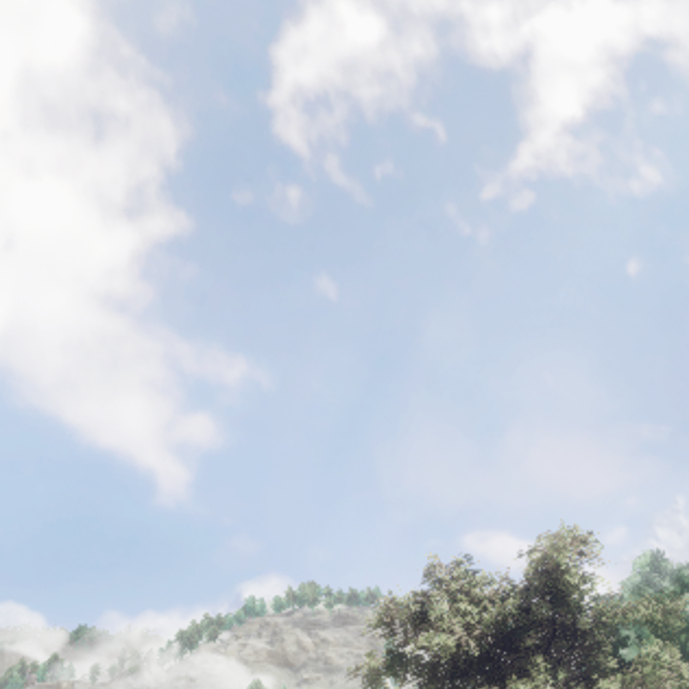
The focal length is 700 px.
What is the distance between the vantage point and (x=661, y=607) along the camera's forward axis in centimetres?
2393

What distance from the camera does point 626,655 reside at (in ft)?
87.8

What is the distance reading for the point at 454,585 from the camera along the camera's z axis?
23.2 m

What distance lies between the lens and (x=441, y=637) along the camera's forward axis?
2080 cm
